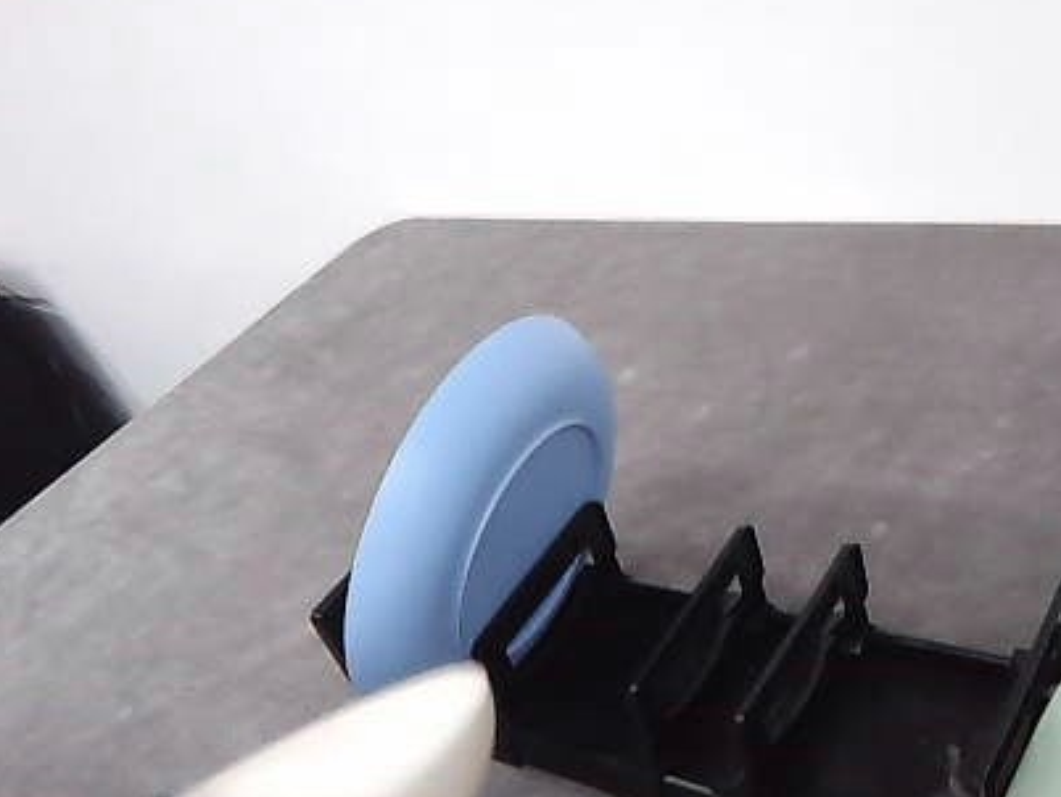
The plate at column 508, row 449, length end to end?
(A) 8 centimetres
(B) 36 centimetres
(C) 17 centimetres
Answer:
(C) 17 centimetres
camera to the plate at column 508, row 449 distance pls
(A) 23 centimetres
(B) 49 centimetres
Answer:
(B) 49 centimetres
